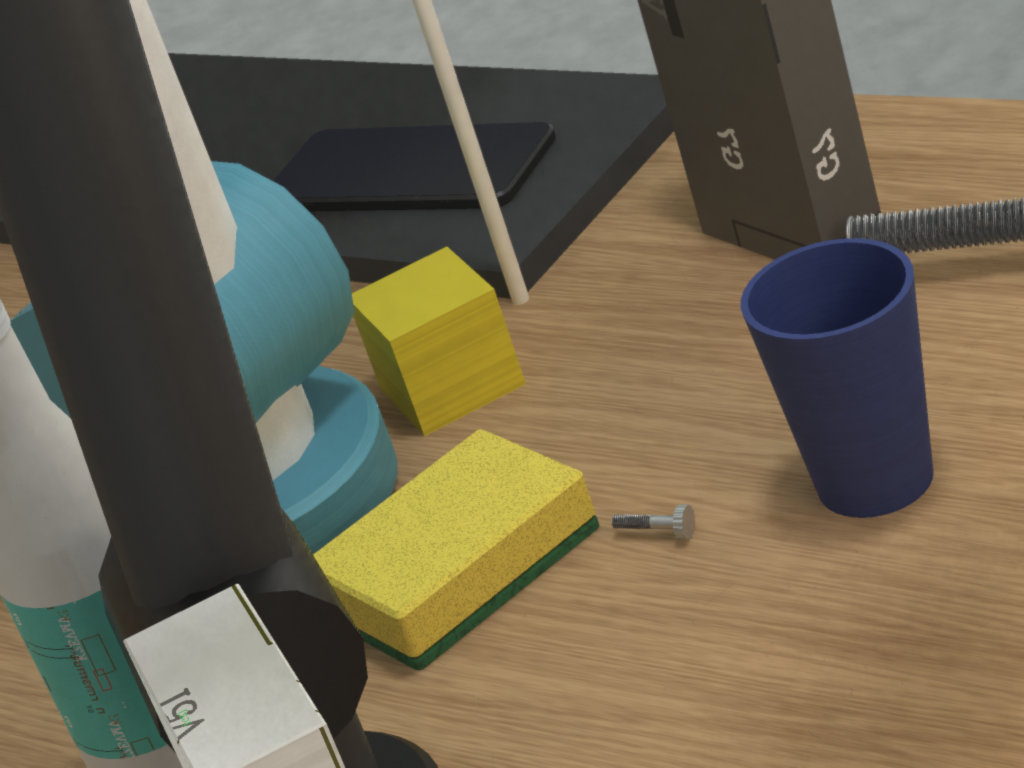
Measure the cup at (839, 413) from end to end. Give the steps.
Actual size ~ 10.9 cm
Edge pixels: (822, 242), (850, 516)
Size in pixels = sqrt((850 - 822)**2 + (516 - 242)**2) = 275 px
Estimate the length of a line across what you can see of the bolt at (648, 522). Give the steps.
Actual size ~ 3.5 cm
Edge pixels: (611, 522), (694, 522)
Size in pixels = 694 - 611 = 83 px
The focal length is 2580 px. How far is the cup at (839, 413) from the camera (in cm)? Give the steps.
Depth = focal length * actual size / size in pixels = 2580 * 10.9 / 275 = 102.3 cm
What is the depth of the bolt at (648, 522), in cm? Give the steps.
Depth = focal length * actual size / size in pixels = 2580 * 3.5 / 83 = 108.8 cm
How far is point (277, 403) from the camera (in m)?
1.094
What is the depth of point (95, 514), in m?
0.916
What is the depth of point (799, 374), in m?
0.982
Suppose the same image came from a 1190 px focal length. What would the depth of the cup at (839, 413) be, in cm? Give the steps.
Depth = focal length * actual size / size in pixels = 1190 * 10.9 / 275 = 47.2 cm
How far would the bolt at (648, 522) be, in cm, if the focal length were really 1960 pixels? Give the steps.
Depth = focal length * actual size / size in pixels = 1960 * 3.5 / 83 = 82.7 cm
